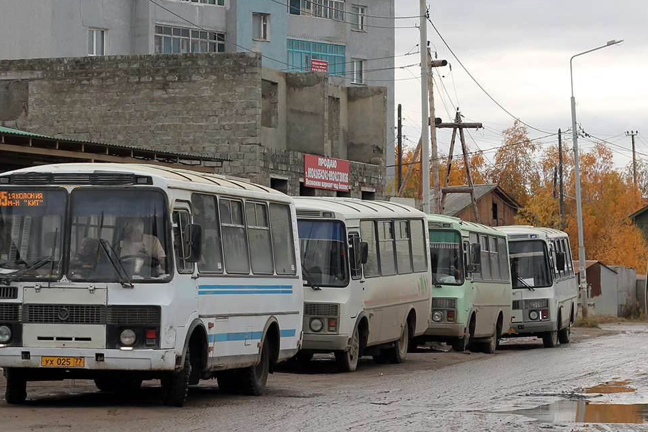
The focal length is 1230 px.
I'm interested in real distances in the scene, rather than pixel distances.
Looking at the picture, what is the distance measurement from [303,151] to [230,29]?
112ft

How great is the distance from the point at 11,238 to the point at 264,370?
13.8 feet

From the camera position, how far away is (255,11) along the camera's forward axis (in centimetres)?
7114

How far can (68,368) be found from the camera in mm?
12877

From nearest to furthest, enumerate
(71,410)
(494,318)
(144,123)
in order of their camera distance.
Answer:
(71,410)
(494,318)
(144,123)

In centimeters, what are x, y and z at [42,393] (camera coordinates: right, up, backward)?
(-350, -221, -1529)

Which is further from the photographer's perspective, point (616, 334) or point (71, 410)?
point (616, 334)

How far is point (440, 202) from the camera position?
49.3 m

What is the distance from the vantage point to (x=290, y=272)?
16.8 m

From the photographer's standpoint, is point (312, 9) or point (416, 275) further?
point (312, 9)

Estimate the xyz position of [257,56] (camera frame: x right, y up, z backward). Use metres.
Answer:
(-1.79, 4.32, -33.23)

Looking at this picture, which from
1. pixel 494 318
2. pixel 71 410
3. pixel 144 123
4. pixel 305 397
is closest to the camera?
pixel 71 410

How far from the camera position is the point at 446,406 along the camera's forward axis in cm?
1425

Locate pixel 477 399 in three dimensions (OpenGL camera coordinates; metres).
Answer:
(1.90, -2.27, -15.29)

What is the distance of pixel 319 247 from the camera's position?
20028mm

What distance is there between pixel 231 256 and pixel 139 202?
6.83ft

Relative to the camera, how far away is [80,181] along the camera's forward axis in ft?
43.6

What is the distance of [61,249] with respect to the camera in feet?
42.9

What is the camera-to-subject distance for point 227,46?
2745 inches

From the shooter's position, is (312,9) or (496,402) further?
(312,9)

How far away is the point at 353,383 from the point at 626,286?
167 feet

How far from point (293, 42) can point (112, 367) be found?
208 ft

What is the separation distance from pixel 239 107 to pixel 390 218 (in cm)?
1168
